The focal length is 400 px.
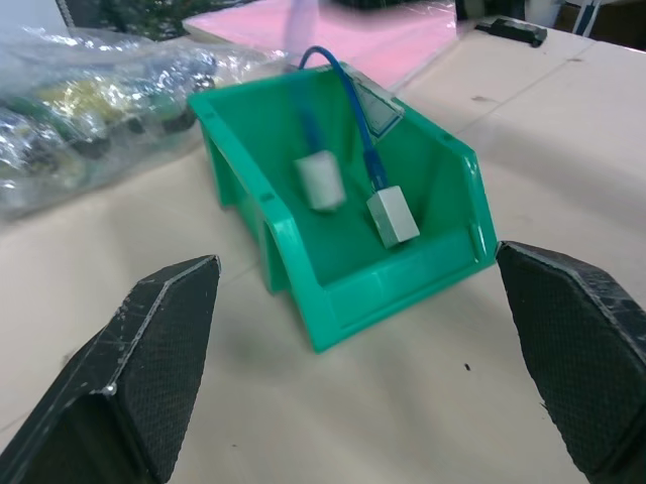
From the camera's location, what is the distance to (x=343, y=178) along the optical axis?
0.289 meters

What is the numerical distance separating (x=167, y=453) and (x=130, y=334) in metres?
0.023

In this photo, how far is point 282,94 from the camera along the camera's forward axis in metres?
0.271

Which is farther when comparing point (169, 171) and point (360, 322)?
point (169, 171)

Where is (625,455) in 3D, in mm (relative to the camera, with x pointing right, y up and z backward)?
(47, -33, -61)

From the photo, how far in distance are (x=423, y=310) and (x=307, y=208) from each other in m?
0.104

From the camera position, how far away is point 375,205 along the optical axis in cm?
24.4

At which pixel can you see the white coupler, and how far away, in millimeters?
[394, 215], 238 millimeters

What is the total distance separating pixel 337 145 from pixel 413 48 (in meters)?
0.234

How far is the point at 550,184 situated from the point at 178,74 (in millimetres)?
307

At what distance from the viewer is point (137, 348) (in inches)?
2.44

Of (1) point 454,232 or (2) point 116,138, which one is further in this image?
(2) point 116,138

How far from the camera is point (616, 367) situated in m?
0.061

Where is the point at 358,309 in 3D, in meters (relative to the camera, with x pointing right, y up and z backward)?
(0.017, -0.031, -0.186)

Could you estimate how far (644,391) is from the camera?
0.185 feet

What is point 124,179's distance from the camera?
1.042 feet

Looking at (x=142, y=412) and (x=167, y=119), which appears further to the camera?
(x=167, y=119)

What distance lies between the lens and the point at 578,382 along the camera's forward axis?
7.0 cm
